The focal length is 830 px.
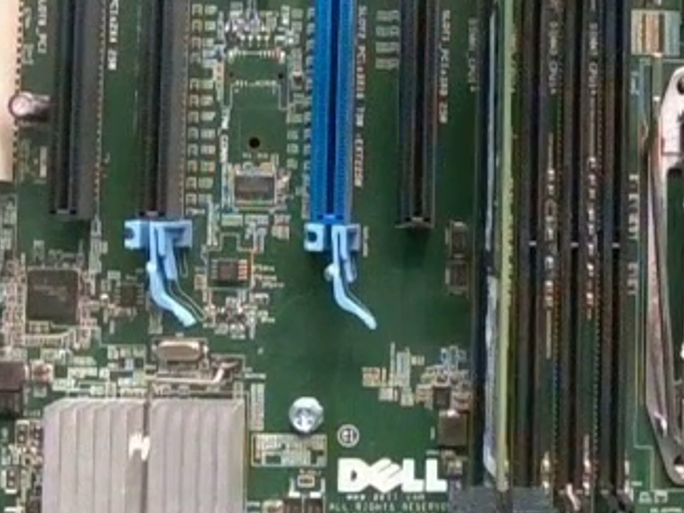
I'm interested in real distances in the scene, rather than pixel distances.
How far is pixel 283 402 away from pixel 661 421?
0.304 feet

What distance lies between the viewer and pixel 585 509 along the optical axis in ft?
0.646

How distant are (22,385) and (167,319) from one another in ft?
0.123

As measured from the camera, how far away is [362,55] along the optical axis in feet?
0.674

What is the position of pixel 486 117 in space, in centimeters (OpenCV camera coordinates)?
(3.6, -3.4, 20.1)

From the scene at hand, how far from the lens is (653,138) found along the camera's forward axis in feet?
0.641

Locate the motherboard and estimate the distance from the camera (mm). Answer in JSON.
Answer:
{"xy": [423, 450], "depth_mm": 207}

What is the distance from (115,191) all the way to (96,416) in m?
0.054

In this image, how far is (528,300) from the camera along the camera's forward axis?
7.91 inches

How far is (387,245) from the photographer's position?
20.6 centimetres

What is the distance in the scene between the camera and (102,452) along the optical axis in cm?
20.4

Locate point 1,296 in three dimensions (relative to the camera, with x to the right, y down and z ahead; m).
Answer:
(-0.081, 0.009, 0.215)

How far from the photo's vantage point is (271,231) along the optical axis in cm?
20.9

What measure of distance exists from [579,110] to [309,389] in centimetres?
9.5

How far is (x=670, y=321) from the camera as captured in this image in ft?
0.645
